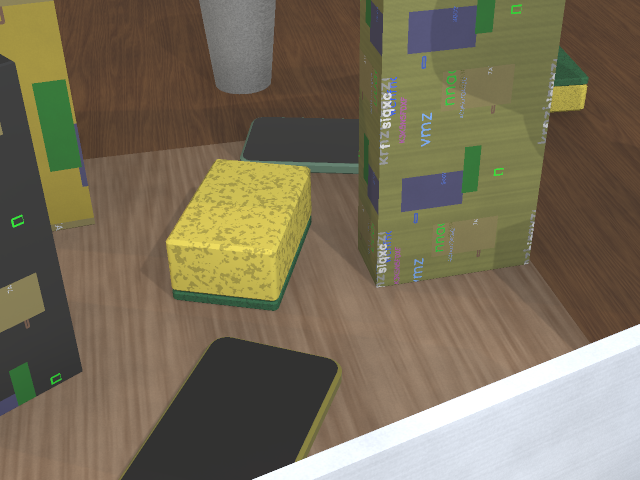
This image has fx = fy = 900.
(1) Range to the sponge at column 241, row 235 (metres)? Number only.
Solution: 0.483
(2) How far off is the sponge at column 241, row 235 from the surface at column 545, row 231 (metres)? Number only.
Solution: 0.196
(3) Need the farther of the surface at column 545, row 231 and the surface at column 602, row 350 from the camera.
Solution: surface at column 545, row 231
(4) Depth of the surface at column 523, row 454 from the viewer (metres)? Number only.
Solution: 0.284
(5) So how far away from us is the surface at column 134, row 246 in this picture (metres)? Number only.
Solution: 0.547
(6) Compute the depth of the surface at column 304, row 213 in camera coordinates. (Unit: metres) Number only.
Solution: 0.539
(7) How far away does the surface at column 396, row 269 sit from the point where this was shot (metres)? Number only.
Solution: 0.504
